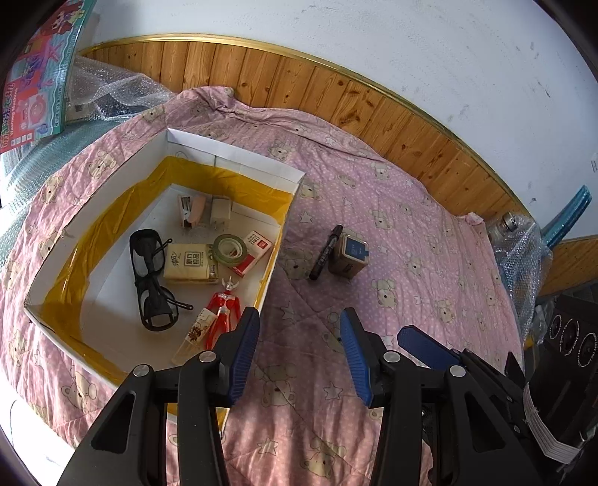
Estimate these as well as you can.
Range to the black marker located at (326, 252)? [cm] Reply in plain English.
The range from the camera to the black marker located at (326, 252) is 37.3cm.
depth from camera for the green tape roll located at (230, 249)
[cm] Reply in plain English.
Looking through the camera, the green tape roll located at (230, 249) is about 30.7cm away.
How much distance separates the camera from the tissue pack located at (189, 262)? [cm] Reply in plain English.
Looking through the camera, the tissue pack located at (189, 262) is about 27.3cm away.
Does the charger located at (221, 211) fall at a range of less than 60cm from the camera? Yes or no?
yes
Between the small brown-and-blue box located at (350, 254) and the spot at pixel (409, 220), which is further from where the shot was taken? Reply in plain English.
Out of the spot at pixel (409, 220) and the small brown-and-blue box located at (350, 254), the one further from the camera is the spot at pixel (409, 220).
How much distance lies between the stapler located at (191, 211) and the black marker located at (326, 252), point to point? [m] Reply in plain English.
The distance separating the stapler located at (191, 211) and the black marker located at (326, 252) is roughly 0.224m.
